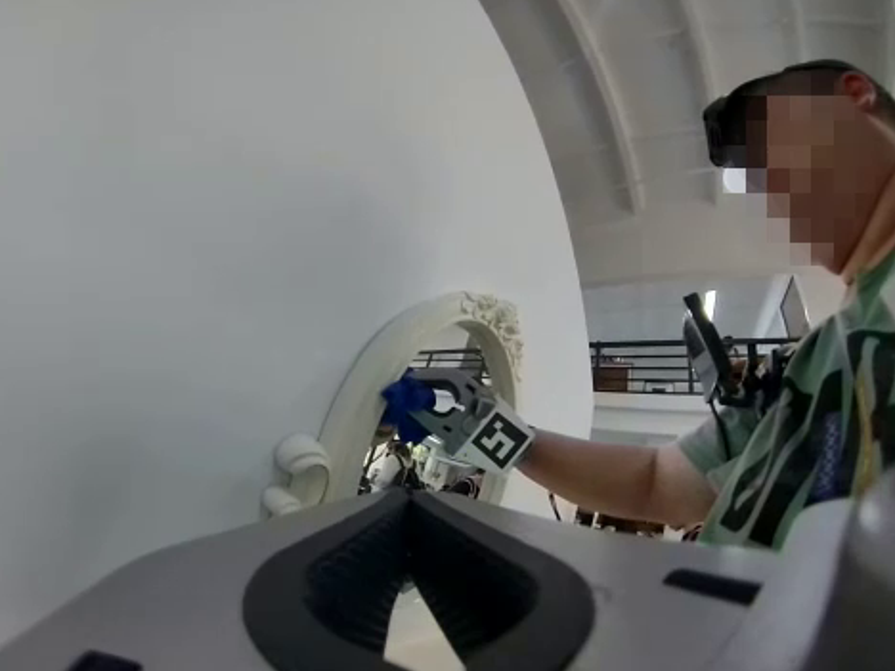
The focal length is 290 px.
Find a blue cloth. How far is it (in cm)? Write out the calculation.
Position in the image: (408, 396)
Endpoints: (394, 425), (428, 387)
Size in pixels = √((428 - 394)² + (425 - 387)²) = 51 px
Actual size ≈ 7.4 cm
Depth = focal length × actual size / size in pixels = 290 × 7.4 / 51 = 42.1 cm
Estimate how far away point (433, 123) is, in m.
0.539
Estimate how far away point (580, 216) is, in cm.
426.1
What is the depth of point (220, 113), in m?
0.250
